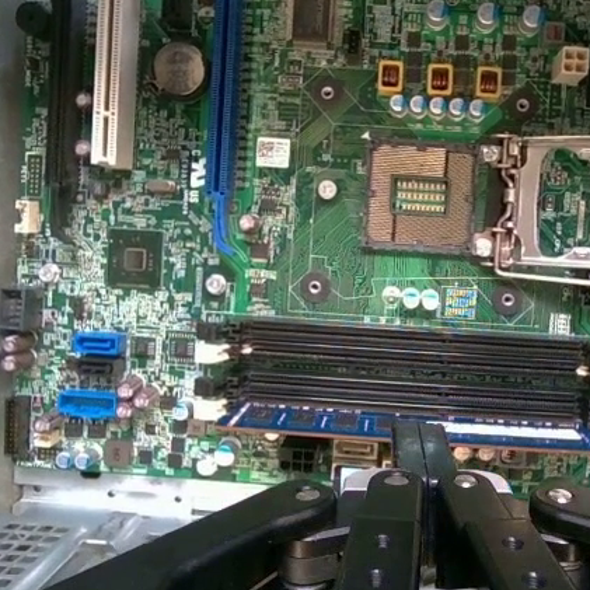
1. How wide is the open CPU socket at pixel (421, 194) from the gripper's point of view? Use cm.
4 cm.
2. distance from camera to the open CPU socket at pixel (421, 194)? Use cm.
21 cm.
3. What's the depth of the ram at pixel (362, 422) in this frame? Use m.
0.20 m.
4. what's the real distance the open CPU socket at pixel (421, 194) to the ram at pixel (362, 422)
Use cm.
9 cm.
